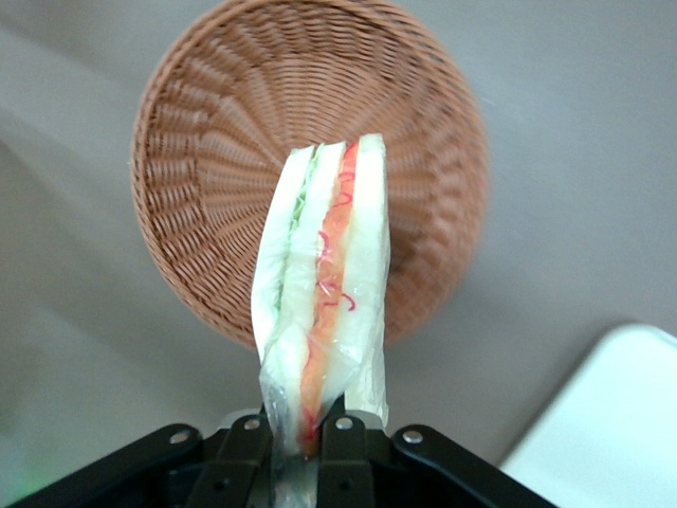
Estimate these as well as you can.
**Of the spot at (x=407, y=200) and the sandwich at (x=323, y=296), which is a longer way from the camera?
A. the spot at (x=407, y=200)
B. the sandwich at (x=323, y=296)**
A.

**For this image, determine the depth of the spot at (x=651, y=130).
A. 644 mm
B. 314 mm
C. 153 mm**
B.

**which one is more distant the spot at (x=334, y=374) or the spot at (x=384, y=467)
A. the spot at (x=334, y=374)
B. the spot at (x=384, y=467)**
A.

**Looking at this photo, what's the depth of the spot at (x=293, y=319)?
A. 139 mm
B. 257 mm**
A.

**Need depth of the spot at (x=243, y=140) from the camera.
A. 369 mm
B. 208 mm**
A.

